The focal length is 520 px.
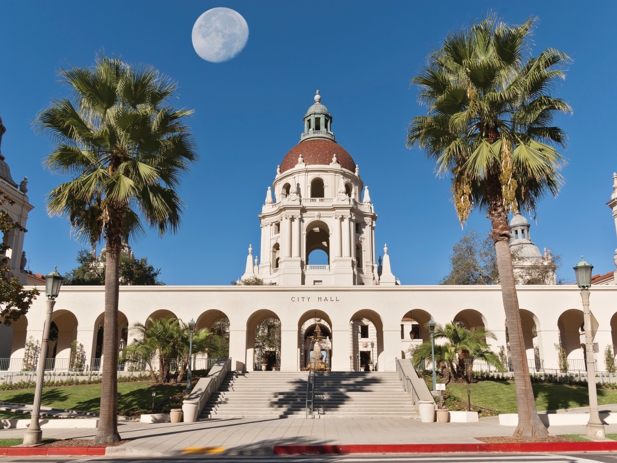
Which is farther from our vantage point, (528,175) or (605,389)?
(605,389)

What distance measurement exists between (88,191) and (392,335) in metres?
20.8

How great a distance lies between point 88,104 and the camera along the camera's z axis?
15.7m

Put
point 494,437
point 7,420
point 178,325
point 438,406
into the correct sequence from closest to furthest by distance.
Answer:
point 494,437, point 7,420, point 438,406, point 178,325

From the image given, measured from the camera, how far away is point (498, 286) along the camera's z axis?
3122cm

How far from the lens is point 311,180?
2057 inches

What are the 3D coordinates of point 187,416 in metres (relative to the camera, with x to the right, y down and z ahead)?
(-4.76, 7.28, 20.39)

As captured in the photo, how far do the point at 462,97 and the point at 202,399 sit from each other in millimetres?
15860

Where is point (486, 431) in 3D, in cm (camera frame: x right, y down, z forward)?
(545, 613, 1581)

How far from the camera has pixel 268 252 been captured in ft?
170

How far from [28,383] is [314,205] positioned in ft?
96.3

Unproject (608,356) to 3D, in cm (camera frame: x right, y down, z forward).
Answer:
(1741, 727, 2991)

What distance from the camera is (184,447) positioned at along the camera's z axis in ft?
44.2

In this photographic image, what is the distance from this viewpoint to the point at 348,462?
1091 cm

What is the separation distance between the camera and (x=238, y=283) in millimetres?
49046

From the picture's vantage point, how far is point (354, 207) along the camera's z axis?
49.9 m

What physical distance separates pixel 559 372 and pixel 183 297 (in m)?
22.3

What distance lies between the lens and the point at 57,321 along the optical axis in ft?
116

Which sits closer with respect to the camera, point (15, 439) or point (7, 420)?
point (15, 439)

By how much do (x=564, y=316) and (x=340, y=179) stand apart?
81.7 feet

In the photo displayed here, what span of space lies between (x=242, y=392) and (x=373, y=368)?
17355 mm

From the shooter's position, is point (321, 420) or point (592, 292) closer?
point (321, 420)

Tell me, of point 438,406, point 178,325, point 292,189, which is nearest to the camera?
point 438,406
